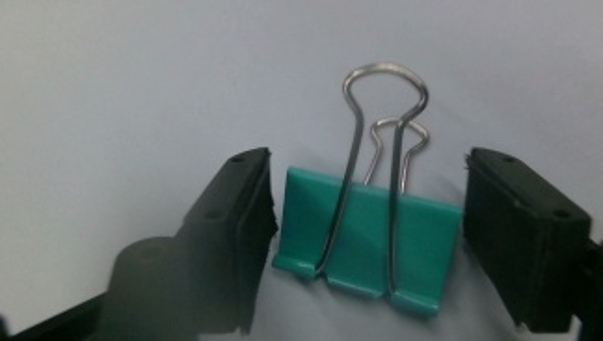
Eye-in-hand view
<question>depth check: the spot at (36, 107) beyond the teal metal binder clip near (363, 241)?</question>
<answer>Yes.</answer>
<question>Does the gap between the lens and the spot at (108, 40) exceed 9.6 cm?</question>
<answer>Yes.</answer>
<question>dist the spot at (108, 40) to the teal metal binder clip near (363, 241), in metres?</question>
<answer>About 0.139 m.</answer>
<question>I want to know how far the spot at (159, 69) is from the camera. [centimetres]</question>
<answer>About 15.7 cm.</answer>
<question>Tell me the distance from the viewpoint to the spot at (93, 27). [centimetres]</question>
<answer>About 17.7 cm.</answer>
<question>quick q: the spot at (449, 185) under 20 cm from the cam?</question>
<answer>Yes.</answer>
